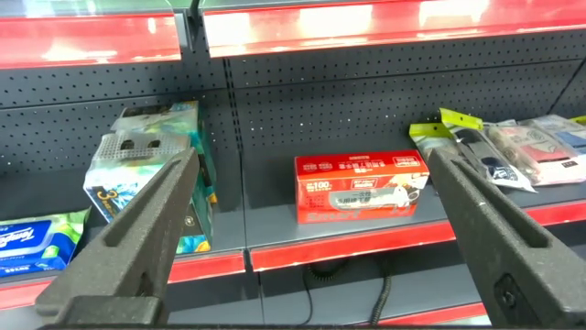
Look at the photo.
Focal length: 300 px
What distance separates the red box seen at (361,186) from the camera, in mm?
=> That's 541 mm.
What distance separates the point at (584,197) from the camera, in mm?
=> That's 641 mm.
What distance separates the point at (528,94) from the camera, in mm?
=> That's 769 mm.
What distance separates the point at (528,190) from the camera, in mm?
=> That's 648 mm.
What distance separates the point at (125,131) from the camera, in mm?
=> That's 480 mm.
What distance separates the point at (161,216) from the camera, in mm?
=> That's 94 mm.
